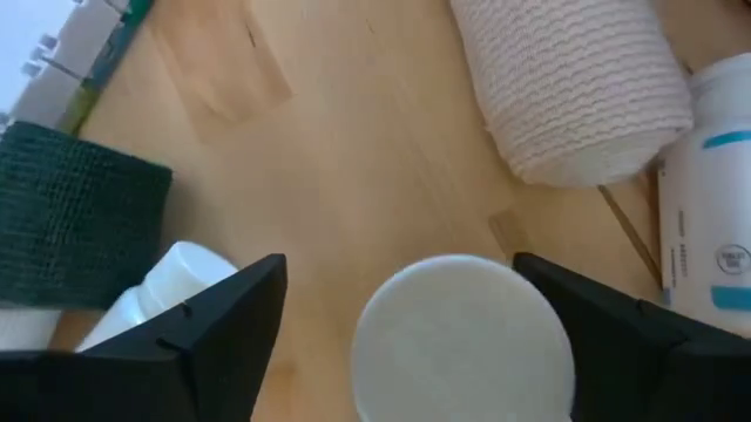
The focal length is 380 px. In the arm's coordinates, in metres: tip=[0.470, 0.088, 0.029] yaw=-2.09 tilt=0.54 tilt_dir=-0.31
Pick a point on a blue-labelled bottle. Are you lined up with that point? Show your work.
Blue-labelled bottle: at (710, 223)
Where the gripper would land: (410, 276)
Error right in the picture ~ 0.089 m
Error up in the picture ~ 0.016 m
Picture right, in the arm's axes = (cos(yaw), sin(yaw)) = (cos(-2.09), sin(-2.09)) = (-0.496, -0.868)
Picture up, in the arm's axes = (-sin(yaw), cos(yaw)) = (0.868, -0.496)
Move = error right * picture right + error up * picture up = 0.089 * (-0.496, -0.868) + 0.016 * (0.868, -0.496) = (-0.030, -0.085) m
Goal = tip + move = (0.470, 0.088) + (-0.030, -0.085) = (0.440, 0.003) m
Distance to move = sqrt((-0.030)**2 + (-0.085)**2) = 0.090 m
Lined up (within 0.02 m)? 0.090 >= 0.02, so no
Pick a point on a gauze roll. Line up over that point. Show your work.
Gauze roll: at (575, 94)
Where the gripper would land: (410, 276)
Error right in the picture ~ 0.047 m
Error up in the picture ~ 0.051 m
Picture right, in the arm's axes = (cos(yaw), sin(yaw)) = (cos(-2.09), sin(-2.09)) = (-0.496, -0.868)
Picture up, in the arm's axes = (-sin(yaw), cos(yaw)) = (0.868, -0.496)
Move = error right * picture right + error up * picture up = 0.047 * (-0.496, -0.868) + 0.051 * (0.868, -0.496) = (0.021, -0.066) m
Goal = tip + move = (0.470, 0.088) + (0.021, -0.066) = (0.491, 0.022) m
Distance to move = sqrt(0.021**2 + (-0.066)**2) = 0.069 m
Lined up before the move (within 0.02 m)? 0.069 >= 0.02, so no
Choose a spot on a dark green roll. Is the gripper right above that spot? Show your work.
Dark green roll: at (70, 217)
Where the gripper would land: (410, 276)
Error right in the picture ~ -0.102 m
Error up in the picture ~ 0.017 m
Picture right, in the arm's axes = (cos(yaw), sin(yaw)) = (cos(-2.09), sin(-2.09)) = (-0.496, -0.868)
Picture up, in the arm's axes = (-sin(yaw), cos(yaw)) = (0.868, -0.496)
Move = error right * picture right + error up * picture up = -0.102 * (-0.496, -0.868) + 0.017 * (0.868, -0.496) = (0.065, 0.080) m
Goal = tip + move = (0.470, 0.088) + (0.065, 0.080) = (0.535, 0.168) m
Distance to move = sqrt(0.065**2 + 0.080**2) = 0.103 m
Lined up (within 0.02 m)? 0.103 >= 0.02, so no
